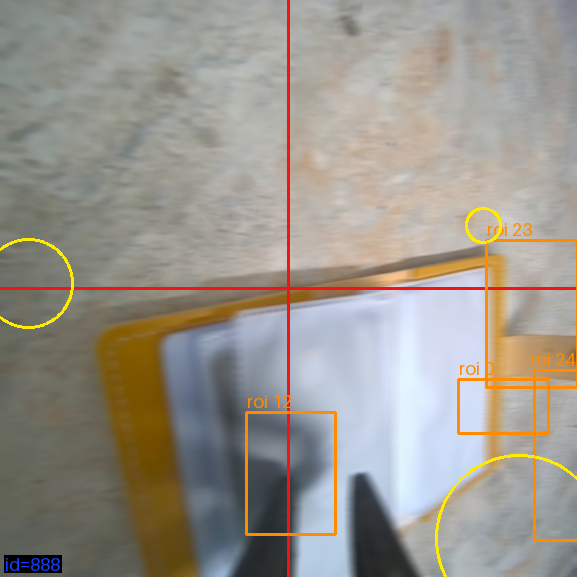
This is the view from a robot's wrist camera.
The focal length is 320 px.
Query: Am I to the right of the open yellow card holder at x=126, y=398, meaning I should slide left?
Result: yes
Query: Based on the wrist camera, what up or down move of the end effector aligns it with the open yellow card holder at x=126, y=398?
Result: 35mm up
